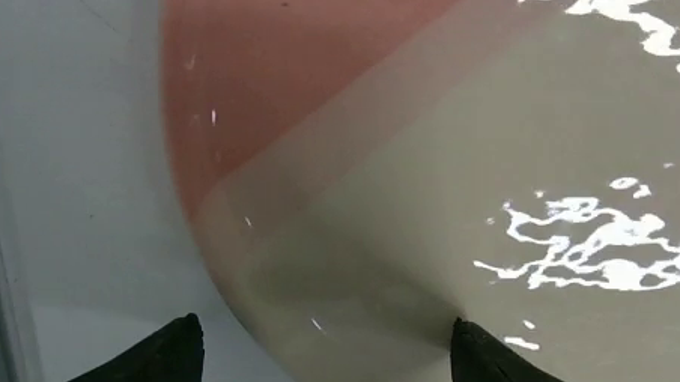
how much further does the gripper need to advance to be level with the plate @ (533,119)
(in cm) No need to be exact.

2

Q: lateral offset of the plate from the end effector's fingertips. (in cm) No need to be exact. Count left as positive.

-4

